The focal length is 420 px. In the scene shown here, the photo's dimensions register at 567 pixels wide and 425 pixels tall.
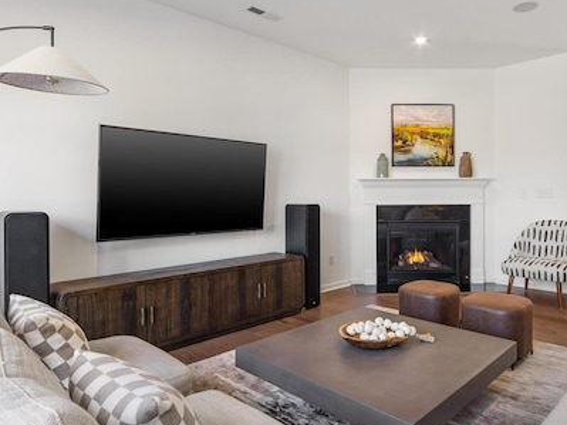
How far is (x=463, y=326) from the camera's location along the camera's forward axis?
2864 mm

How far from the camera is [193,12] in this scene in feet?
12.5

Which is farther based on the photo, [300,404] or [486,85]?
[486,85]

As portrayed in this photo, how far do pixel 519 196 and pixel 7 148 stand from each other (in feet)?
16.7

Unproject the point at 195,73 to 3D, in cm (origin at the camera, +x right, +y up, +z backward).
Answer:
(-78, 129, -395)

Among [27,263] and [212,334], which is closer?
[27,263]

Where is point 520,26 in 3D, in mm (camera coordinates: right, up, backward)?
(2279, 1790, -3670)

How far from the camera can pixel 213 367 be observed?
2.98 m

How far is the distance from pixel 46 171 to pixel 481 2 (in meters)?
3.64

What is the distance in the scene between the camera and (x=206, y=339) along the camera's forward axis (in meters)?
3.58

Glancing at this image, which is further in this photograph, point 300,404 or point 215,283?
point 215,283

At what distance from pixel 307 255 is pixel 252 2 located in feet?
7.85

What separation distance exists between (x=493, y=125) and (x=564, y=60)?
1.07 meters

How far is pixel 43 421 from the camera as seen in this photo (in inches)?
30.4

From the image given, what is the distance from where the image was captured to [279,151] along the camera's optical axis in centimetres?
459

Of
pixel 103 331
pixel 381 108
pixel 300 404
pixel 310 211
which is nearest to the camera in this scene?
pixel 300 404

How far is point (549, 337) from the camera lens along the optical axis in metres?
3.15

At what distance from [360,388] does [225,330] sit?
2.06 metres

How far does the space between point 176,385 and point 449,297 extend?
6.62ft

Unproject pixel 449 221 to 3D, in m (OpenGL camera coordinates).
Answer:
(2.12, -0.10, -5.07)

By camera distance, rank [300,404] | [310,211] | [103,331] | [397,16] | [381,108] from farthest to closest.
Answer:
1. [381,108]
2. [310,211]
3. [397,16]
4. [103,331]
5. [300,404]

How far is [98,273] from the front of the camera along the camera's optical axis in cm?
350

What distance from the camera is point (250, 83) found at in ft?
14.2
